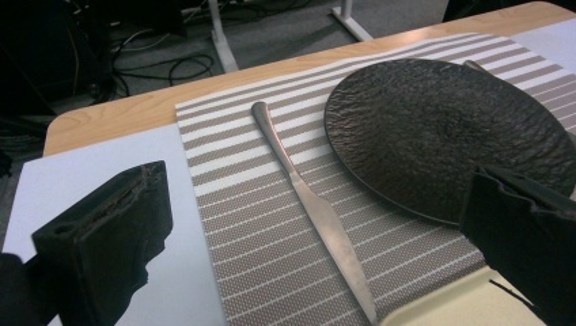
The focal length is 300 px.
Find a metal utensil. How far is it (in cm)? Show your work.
Location: (322, 215)
Edges: (309, 217), (330, 205)
Size in the image = sqrt((330 - 309)**2 + (217 - 205)**2) = 24 px
True size ~ 2.0 cm
Depth = focal length * true size / size in the image = 300 * 2.0 / 24 = 25.0 cm
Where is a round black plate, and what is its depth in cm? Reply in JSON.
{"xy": [427, 118], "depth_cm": 28.7}
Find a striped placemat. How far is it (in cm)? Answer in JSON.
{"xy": [280, 281], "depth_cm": 20.0}
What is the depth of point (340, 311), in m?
0.188
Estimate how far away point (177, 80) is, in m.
1.427
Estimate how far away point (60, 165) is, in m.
0.272
